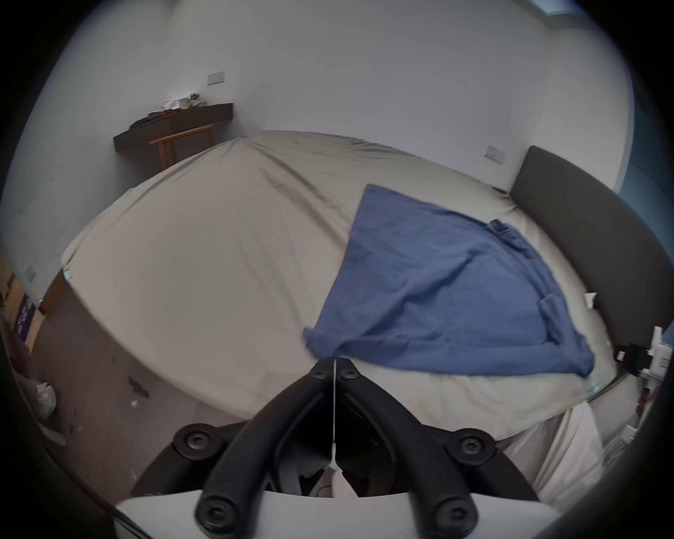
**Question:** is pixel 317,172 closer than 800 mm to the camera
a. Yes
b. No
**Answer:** a

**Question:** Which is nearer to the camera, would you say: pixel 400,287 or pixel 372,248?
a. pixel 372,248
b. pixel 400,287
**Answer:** b

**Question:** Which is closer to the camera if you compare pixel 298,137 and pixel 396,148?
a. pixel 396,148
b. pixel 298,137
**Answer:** b

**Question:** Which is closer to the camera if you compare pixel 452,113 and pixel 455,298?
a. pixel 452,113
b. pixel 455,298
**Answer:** b

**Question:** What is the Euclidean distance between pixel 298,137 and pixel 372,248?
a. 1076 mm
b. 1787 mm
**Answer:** a

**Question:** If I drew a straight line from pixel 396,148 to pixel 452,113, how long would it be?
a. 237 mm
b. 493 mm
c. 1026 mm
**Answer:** b

